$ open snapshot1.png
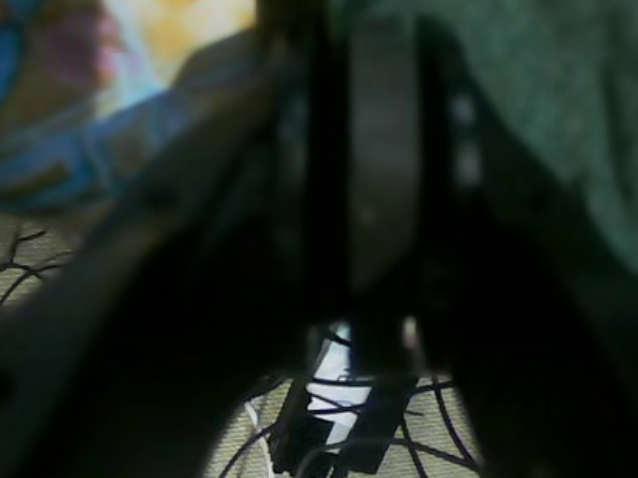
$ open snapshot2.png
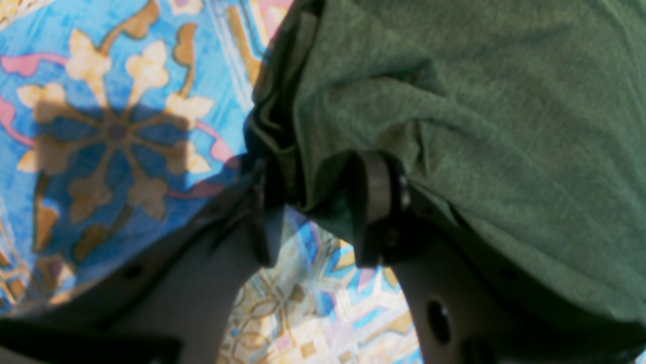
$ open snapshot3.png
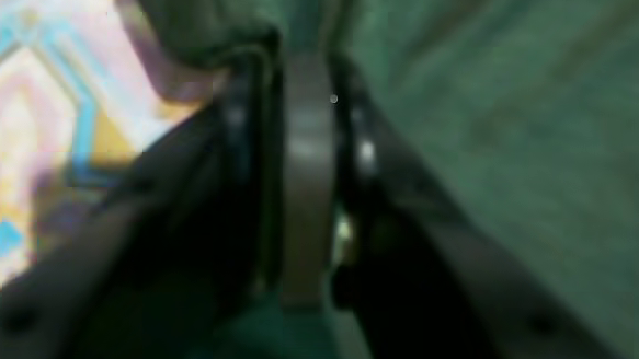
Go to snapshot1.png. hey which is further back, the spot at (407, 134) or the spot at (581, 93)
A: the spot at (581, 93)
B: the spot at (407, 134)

A

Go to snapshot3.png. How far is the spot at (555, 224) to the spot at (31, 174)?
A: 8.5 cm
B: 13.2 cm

B

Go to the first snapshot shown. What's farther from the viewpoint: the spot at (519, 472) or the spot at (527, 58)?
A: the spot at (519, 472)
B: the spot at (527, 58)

B

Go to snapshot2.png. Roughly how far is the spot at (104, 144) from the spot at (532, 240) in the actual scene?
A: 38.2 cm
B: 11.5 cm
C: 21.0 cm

C

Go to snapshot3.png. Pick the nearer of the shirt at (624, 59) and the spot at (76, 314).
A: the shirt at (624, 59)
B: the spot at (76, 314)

B

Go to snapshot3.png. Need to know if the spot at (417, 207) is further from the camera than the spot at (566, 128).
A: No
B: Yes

A

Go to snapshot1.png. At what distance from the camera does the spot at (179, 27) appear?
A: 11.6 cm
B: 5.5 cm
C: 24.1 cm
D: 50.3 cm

A

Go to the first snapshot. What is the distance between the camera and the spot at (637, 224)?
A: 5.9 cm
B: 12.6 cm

B

